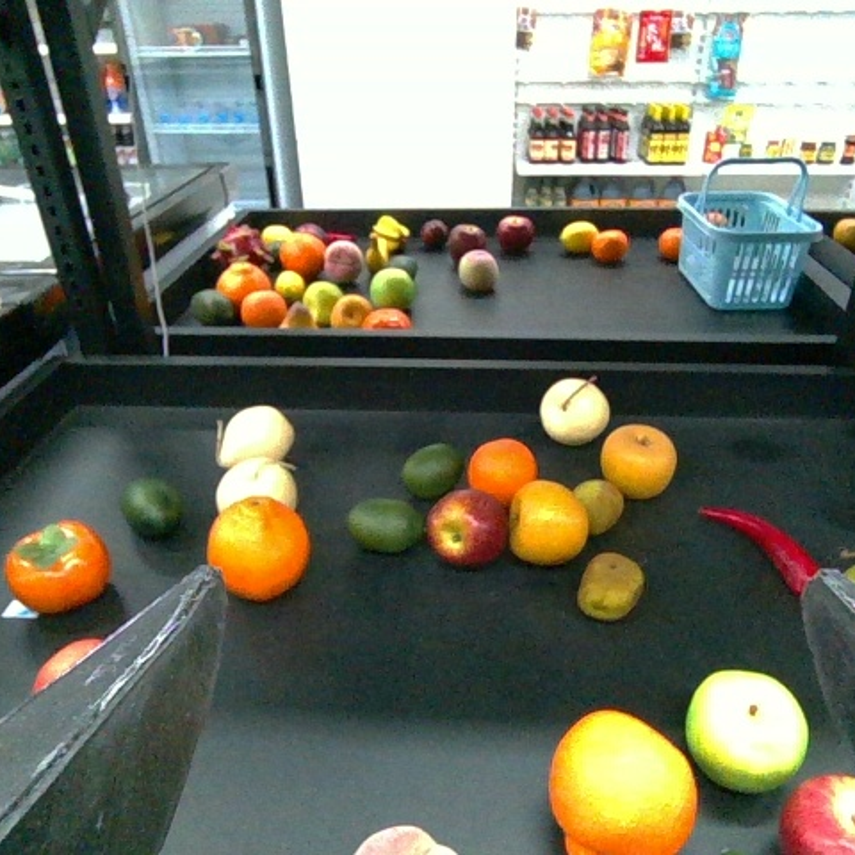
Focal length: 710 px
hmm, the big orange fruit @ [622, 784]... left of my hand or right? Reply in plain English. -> Right.
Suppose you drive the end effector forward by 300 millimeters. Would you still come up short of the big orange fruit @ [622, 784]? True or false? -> False.
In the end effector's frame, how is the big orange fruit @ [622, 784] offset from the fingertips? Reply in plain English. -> Shift 101 millimeters right, 350 millimeters down and 204 millimeters forward.
